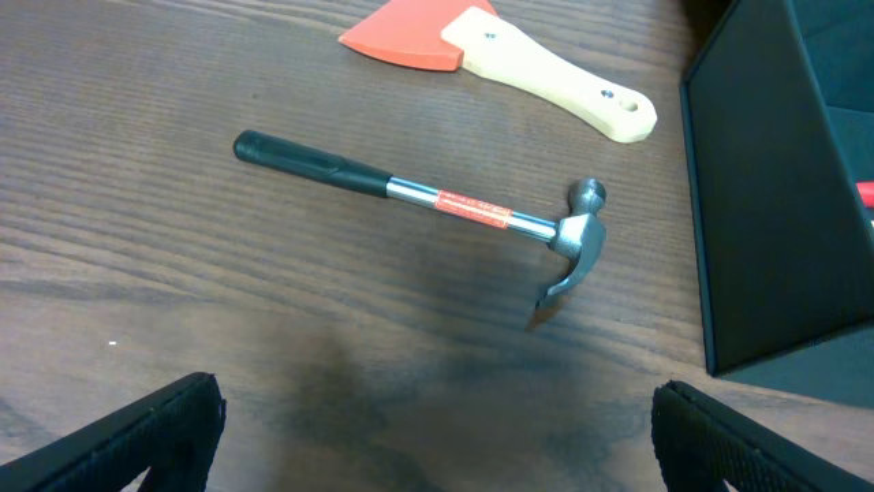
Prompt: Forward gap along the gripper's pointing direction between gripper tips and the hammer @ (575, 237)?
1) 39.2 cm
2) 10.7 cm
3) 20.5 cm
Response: 2

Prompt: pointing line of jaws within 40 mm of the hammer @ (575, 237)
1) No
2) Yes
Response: 1

